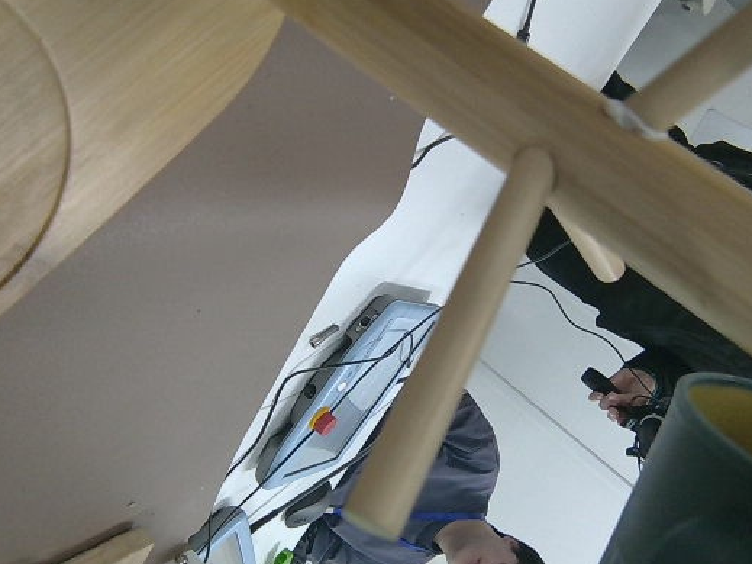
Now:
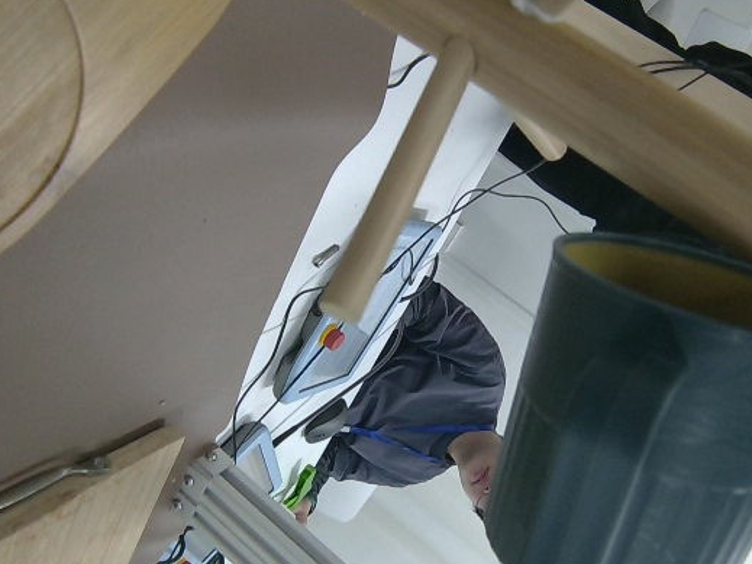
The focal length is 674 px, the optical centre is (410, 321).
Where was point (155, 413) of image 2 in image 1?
[123, 516]
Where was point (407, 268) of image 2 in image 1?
[406, 351]
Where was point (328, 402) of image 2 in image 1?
[313, 485]
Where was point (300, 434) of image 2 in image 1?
[280, 518]
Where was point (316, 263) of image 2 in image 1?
[313, 343]
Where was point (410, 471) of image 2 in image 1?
[393, 559]
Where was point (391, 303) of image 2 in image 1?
[388, 385]
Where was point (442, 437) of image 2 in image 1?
[430, 525]
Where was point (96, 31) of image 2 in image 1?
[90, 103]
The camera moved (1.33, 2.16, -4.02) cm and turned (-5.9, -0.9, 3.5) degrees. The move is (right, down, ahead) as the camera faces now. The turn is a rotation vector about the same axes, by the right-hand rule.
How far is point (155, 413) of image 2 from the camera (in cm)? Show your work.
In image 1: (123, 516)
Lens distortion: small
With the camera's turn undone = (123, 516) rotated by (5.9, 0.9, -3.5) degrees = (152, 458)
Shift in y = 458 - 413 = 45 px
Pixels from centre = 458 - 321 = 137 px
Depth = (focal length · move down - pixels from centre · move ahead) / shift = (674 · 2.16 - 137 · (-4.02)) / 45 = (1455.84 - (-550.74)) / 45 = 2006.58 / 45 = 44.6 cm
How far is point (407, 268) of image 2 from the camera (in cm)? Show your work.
In image 1: (406, 351)
Lens distortion: small
With the camera's turn undone = (406, 351) rotated by (5.9, 0.9, -3.5) degrees = (416, 281)
Shift in y = 281 - 268 = 13 px
Pixels from centre = 281 - 321 = -40 px
Depth = (focal length · move down - pixels from centre · move ahead) / shift = (674 · 2.16 - (-40) · (-4.02)) / 13 = (1455.84 - 160.8) / 13 = 1295.04 / 13 = 99.6 cm
